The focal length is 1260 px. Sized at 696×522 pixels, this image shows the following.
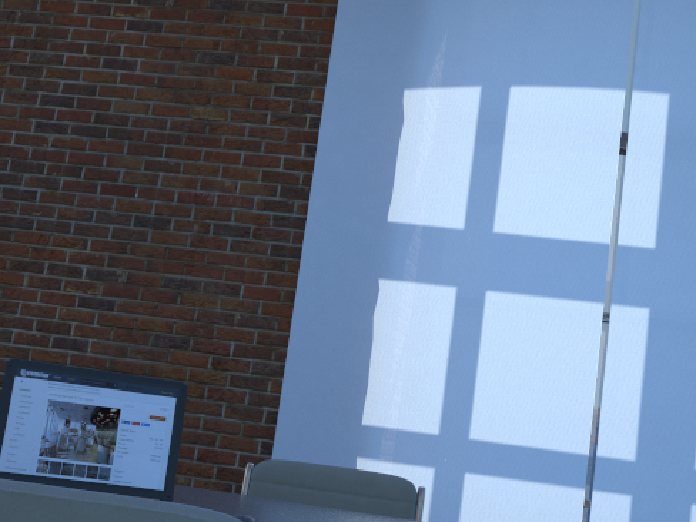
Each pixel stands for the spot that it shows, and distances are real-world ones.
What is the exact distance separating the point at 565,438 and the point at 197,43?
2.45 meters

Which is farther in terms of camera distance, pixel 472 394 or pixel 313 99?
pixel 313 99

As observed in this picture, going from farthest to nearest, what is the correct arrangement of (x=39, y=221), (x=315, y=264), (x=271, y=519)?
(x=39, y=221) → (x=315, y=264) → (x=271, y=519)

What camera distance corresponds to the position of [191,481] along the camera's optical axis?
5.53m

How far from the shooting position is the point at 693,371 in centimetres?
510

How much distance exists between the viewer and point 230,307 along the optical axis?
5624mm

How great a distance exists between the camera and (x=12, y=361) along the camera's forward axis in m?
2.73

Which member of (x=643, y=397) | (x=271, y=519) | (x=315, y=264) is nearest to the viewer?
(x=271, y=519)

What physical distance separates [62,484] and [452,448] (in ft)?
9.12

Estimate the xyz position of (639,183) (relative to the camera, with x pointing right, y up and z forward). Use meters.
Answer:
(1.22, 0.33, 5.26)

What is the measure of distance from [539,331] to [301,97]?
59.6 inches

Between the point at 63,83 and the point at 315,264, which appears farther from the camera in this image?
the point at 63,83

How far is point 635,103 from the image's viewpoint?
17.5 ft

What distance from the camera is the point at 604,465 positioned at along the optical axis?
5117 millimetres

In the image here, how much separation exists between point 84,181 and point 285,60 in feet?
3.57

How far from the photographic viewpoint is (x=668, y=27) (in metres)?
5.34

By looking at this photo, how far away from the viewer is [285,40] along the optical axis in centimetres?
577

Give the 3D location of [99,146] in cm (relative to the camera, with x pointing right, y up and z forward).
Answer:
(-115, 53, 588)

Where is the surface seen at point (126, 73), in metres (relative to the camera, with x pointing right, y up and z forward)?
(-1.04, 0.88, 5.91)

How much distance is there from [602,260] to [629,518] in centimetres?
104

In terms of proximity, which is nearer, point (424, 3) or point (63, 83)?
point (424, 3)

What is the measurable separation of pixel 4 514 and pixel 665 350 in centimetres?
400

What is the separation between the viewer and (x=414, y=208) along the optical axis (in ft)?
17.9
